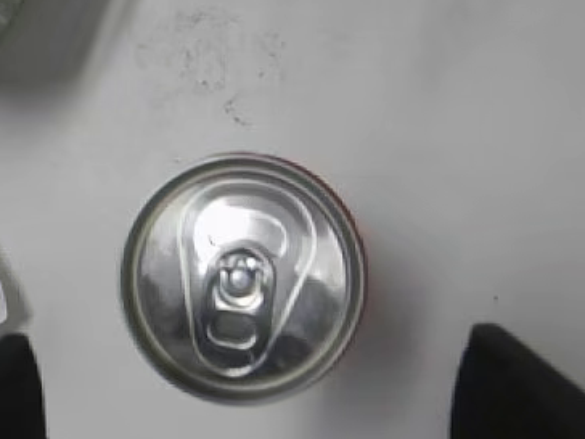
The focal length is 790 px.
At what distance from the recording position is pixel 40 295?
0.31 metres

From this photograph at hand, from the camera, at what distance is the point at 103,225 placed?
0.31m

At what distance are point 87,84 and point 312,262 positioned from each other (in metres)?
0.18

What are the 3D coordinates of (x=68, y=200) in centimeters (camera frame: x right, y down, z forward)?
(-9.0, -0.8, 31.2)

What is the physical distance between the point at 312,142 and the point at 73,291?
11.2 cm

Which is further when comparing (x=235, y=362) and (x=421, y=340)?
(x=421, y=340)

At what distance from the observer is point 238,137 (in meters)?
0.31

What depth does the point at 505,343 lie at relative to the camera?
11.5 cm

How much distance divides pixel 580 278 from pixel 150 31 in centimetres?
19.2

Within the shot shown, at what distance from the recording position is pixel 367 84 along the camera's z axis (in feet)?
1.01

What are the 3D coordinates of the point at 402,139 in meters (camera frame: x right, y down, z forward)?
(0.042, -0.031, 0.307)

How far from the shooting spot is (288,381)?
0.555ft

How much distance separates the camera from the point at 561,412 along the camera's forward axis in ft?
0.31

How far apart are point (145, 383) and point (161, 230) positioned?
15.4cm

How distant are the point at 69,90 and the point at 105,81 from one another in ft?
0.05

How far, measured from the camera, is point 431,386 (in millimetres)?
304

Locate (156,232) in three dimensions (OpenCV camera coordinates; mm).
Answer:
(-30, 3, 171)

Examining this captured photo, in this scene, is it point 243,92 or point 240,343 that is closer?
point 240,343

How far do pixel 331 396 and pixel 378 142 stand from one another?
100 mm

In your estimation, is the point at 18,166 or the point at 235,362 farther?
the point at 18,166

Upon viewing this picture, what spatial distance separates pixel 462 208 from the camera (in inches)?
12.04
